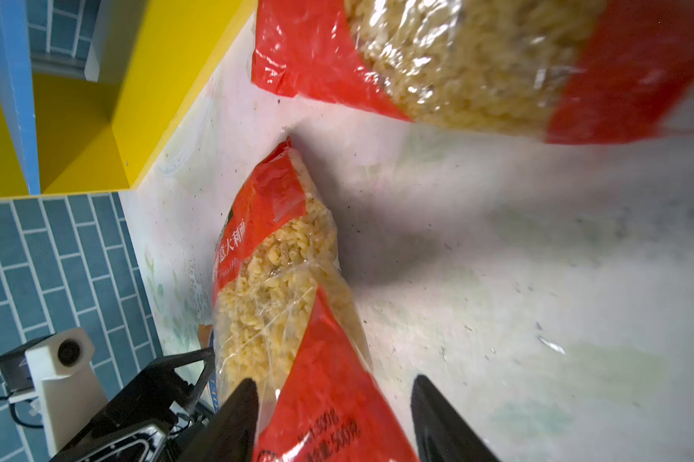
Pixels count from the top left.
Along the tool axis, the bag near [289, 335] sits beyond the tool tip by 4.4 centimetres.
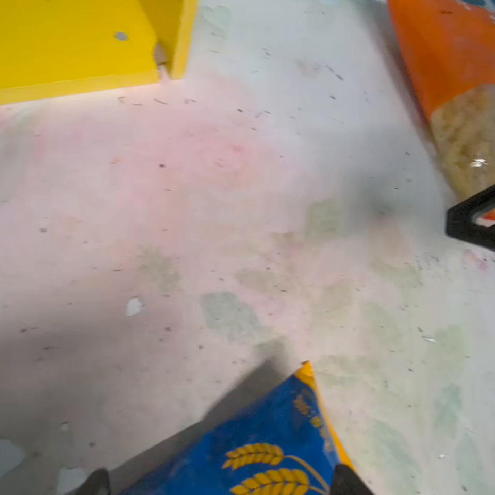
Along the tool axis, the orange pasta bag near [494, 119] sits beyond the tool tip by 28.7 centimetres.
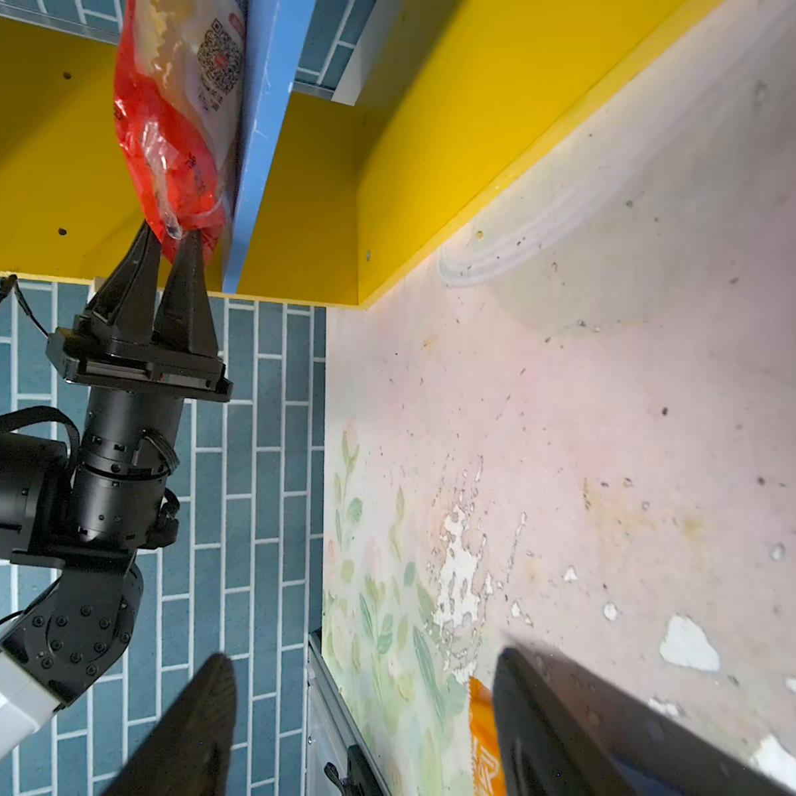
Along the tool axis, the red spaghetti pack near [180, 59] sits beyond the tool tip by 20.2 centimetres.
